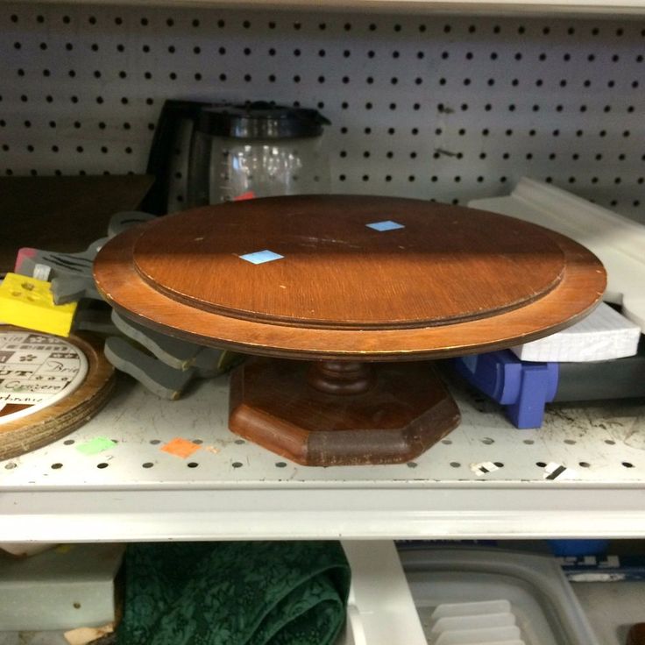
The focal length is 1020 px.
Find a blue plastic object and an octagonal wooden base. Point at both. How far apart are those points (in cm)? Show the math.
Blue plastic object: at (512, 384), depth ≈ 73.1 cm
Octagonal wooden base: at (341, 411), depth ≈ 72.2 cm
Offset in the image plane ≈ 12.4 cm
Depth offset = 73.1 - 72.2 = 0.9 cm
Total distance = √(offset in the image plane² + depth offset²) = √(12.4² + 0.9²) = 12.4 cm
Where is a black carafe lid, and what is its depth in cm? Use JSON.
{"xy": [260, 122], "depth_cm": 88.3}
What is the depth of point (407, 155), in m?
1.06
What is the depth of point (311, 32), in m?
1.00
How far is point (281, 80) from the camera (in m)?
1.02
